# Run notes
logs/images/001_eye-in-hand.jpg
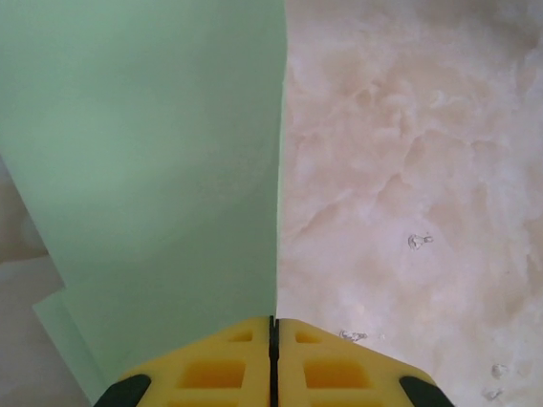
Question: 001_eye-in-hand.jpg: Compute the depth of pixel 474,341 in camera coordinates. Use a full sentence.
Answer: In camera coordinates, pixel 474,341 has a depth of 16.7 cm.

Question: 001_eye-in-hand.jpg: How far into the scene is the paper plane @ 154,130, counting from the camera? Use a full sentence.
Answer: The photo places the paper plane @ 154,130 at a depth of 12.7 cm.

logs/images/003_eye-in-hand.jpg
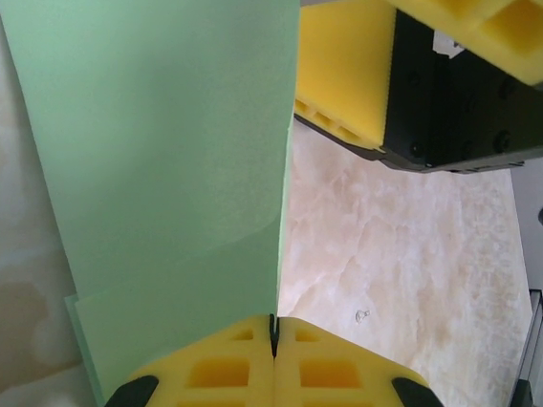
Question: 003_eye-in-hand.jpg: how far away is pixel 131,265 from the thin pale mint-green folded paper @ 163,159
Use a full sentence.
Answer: Between the thin pale mint-green folded paper @ 163,159 and pixel 131,265, the distance is 3.2 cm.

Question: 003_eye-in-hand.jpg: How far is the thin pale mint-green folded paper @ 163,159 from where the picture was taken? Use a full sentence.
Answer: The camera depth at the thin pale mint-green folded paper @ 163,159 is 11.1 cm.

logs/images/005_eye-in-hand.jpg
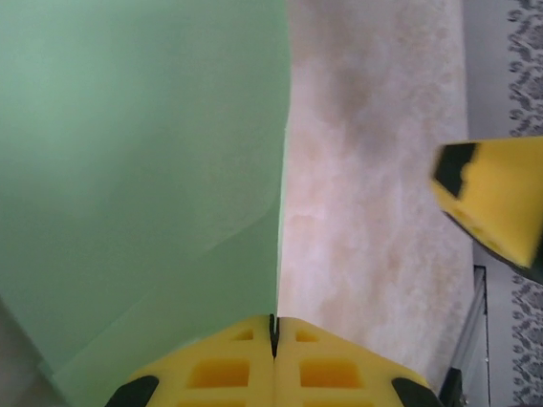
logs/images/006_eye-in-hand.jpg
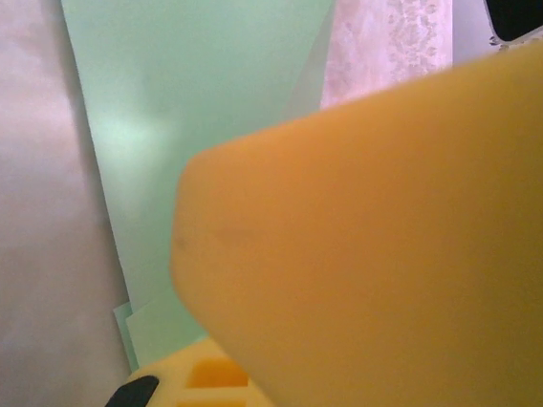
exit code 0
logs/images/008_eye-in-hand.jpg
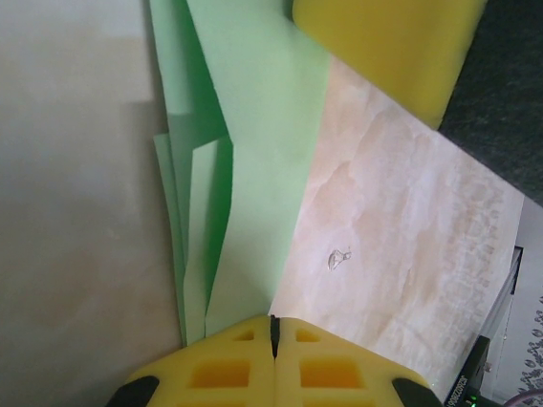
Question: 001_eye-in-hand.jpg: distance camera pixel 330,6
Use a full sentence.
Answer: Judging by eye, pixel 330,6 is 17.0 cm from the camera.

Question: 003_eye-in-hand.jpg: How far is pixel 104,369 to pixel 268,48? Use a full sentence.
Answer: The direct distance between pixel 104,369 and pixel 268,48 works out to 11.2 cm.

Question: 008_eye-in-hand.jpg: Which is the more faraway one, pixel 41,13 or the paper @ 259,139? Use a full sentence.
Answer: Of pixel 41,13 and the paper @ 259,139, the one sitting further away is the paper @ 259,139.

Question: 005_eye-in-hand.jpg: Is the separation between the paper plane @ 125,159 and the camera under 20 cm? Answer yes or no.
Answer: Yes

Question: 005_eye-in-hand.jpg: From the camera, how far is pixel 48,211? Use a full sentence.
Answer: The photo places pixel 48,211 at a depth of 8.5 cm.

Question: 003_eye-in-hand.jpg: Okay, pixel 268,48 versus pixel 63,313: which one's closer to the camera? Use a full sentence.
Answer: Comparing pixel 268,48 and pixel 63,313, the smaller distance from the camera belongs to pixel 63,313.

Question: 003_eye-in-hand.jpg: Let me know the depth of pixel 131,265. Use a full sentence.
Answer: From the lens, pixel 131,265 is about 10.3 cm away.

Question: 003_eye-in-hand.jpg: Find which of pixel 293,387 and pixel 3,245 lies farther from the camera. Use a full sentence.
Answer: For pixel 293,387 versus pixel 3,245, the deeper object is pixel 3,245.

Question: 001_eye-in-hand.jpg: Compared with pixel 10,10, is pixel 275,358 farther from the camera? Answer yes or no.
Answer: No

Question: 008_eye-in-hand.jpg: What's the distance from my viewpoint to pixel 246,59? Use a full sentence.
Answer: Pixel 246,59 has a depth from the camera of 7.0 cm.

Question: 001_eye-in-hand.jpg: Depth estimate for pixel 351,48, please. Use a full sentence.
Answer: The range from the camera to pixel 351,48 is 17.0 cm.

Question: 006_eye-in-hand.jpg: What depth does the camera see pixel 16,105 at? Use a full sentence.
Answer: Looking through the camera, pixel 16,105 is about 6.6 cm away.

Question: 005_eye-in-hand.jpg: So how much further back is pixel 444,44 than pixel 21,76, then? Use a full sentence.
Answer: From the viewpoint, pixel 444,44 is farther than pixel 21,76 by approximately 27.6 cm.

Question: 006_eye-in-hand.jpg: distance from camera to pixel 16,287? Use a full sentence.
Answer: The photo places pixel 16,287 at a depth of 6.8 cm.

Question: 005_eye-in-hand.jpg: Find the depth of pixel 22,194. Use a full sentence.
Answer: The camera is separated from pixel 22,194 by 8.1 cm.

